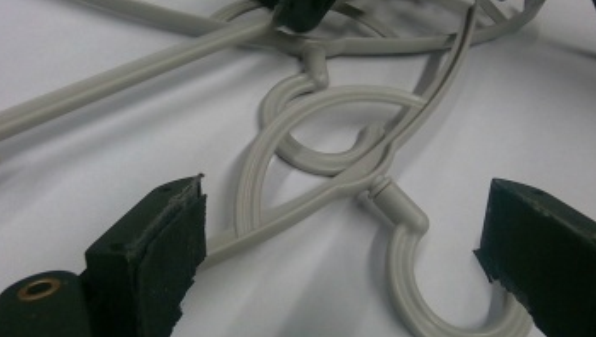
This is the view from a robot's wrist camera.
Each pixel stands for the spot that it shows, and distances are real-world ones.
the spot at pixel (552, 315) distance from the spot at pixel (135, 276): 81mm
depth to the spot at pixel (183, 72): 202mm
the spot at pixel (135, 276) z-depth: 65mm
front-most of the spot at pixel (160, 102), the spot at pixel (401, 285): the spot at pixel (401, 285)
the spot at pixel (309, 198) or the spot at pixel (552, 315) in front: the spot at pixel (552, 315)
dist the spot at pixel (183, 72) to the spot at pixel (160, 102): 26mm
